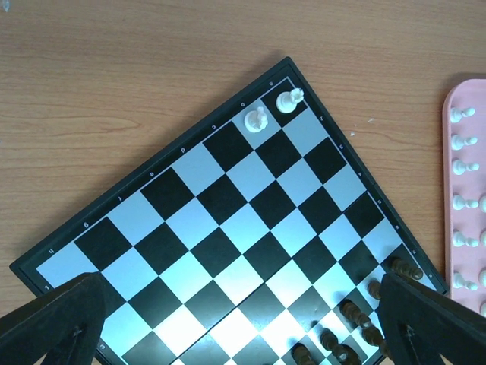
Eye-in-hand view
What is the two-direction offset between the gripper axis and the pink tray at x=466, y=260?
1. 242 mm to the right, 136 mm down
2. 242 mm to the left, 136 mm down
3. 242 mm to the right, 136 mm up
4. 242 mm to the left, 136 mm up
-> 1
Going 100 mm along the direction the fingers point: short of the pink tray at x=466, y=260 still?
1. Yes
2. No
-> 1
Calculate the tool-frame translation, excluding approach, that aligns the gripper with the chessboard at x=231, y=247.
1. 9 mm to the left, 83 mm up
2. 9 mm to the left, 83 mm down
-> 2
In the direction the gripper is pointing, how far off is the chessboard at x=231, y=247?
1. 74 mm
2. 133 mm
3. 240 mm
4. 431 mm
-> 2
